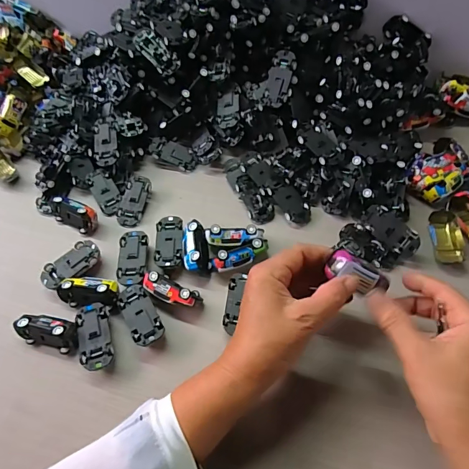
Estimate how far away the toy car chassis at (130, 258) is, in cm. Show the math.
Edge pixels: (135, 230), (130, 286)
Actual size ≈ 5.9 cm
Apparent size = √((135 − 130)² + (286 − 230)²) = 56 px
Focal length ≈ 380 px
Distance from the camera = focal length × actual size / apparent size = 380 × 5.9 / 56 = 40.0 cm
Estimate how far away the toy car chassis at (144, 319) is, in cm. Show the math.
Edge pixels: (127, 286), (153, 343)
Actual size ≈ 6.0 cm
Apparent size = √((153 − 127)² + (343 − 286)²) = 63 px
Distance from the camera = focal length × actual size / apparent size = 380 × 6.0 / 63 = 36.2 cm
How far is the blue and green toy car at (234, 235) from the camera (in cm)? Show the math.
Edge pixels: (205, 235), (263, 235)
Actual size ≈ 6.3 cm
Apparent size = 263 − 205 = 58 px
Distance from the camera = focal length × actual size / apparent size = 380 × 6.3 / 58 = 41.3 cm
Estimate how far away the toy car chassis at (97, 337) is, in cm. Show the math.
Edge pixels: (90, 304), (98, 370)
Actual size ≈ 6.2 cm
Apparent size = √((98 − 90)² + (370 − 304)²) = 66 px
Distance from the camera = focal length × actual size / apparent size = 380 × 6.2 / 66 = 35.7 cm
